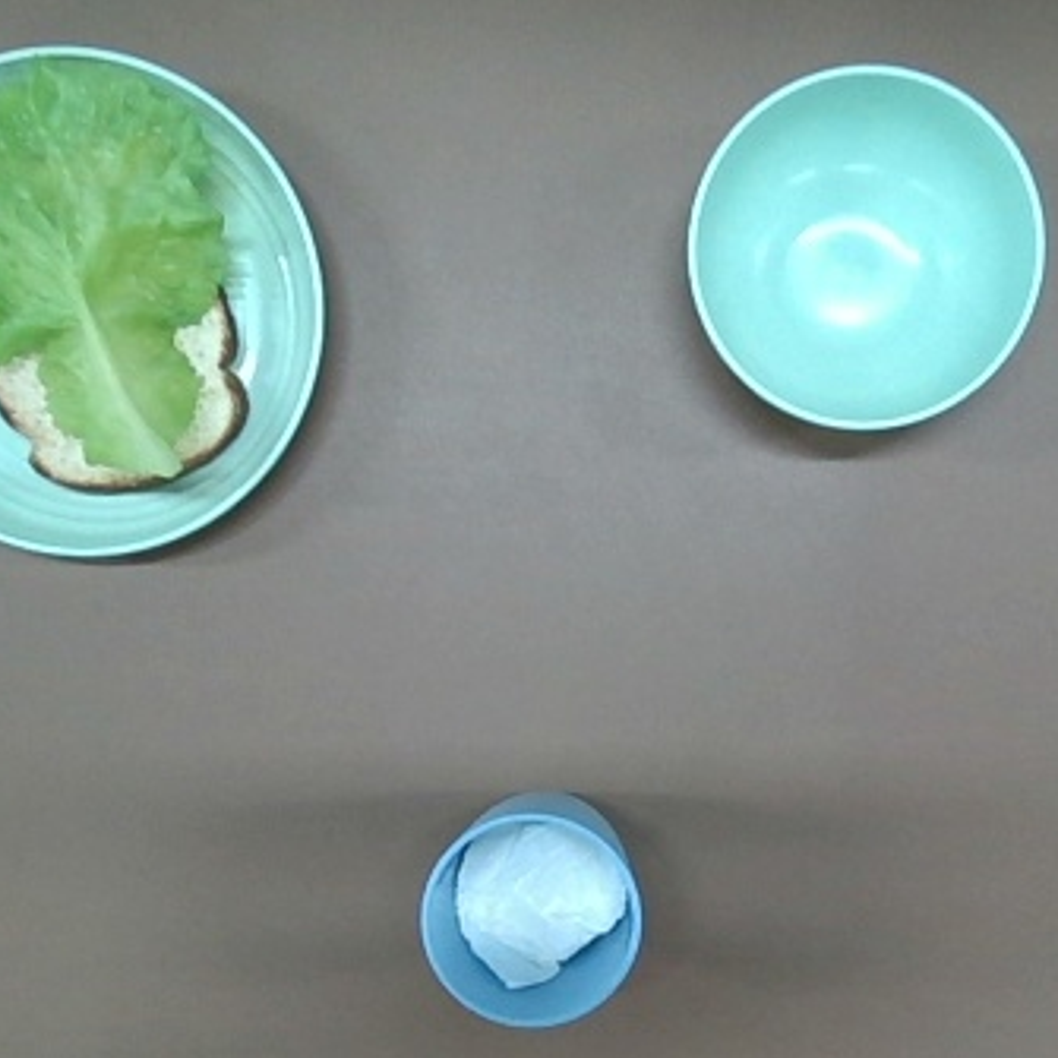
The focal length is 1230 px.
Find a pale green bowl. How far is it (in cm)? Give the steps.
Location: (863, 238)
Edge pixels: (866, 67), (866, 427)
Apparent size = 427 - 67 = 360 px
Physical size: about 13.4 cm
Distance = focal length * physical size / apparent size = 1230 * 13.4 / 360 = 45.8 cm
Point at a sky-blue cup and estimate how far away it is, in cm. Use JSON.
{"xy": [592, 977], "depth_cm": 46.7}
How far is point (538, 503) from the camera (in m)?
0.53
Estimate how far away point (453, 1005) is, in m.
0.55
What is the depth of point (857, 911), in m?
0.55
